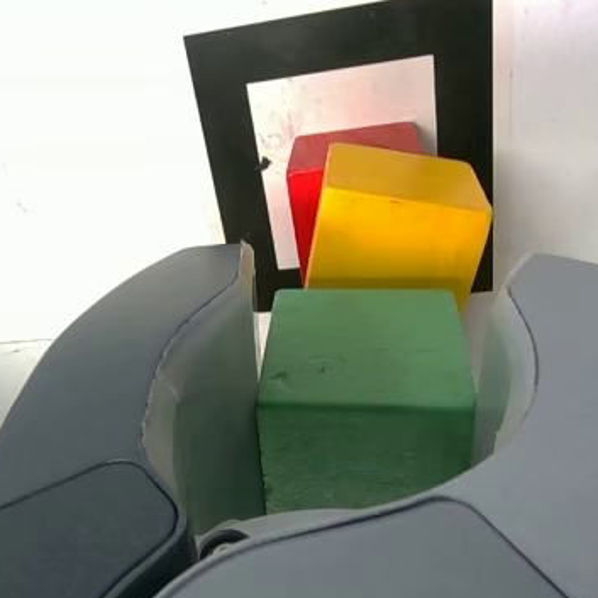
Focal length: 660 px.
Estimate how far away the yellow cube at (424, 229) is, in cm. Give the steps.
Physical size ≈ 4.2 cm
Opposite edges: (315, 212), (487, 240)
Size in pixels = √((487 - 315)² + (240 - 212)²) = 174 px
Depth = focal length · physical size / size in pixels = 660 · 4.2 / 174 = 15.9 cm
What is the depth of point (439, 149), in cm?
22.6
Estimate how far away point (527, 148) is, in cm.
22.2
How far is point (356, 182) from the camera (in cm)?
16.4
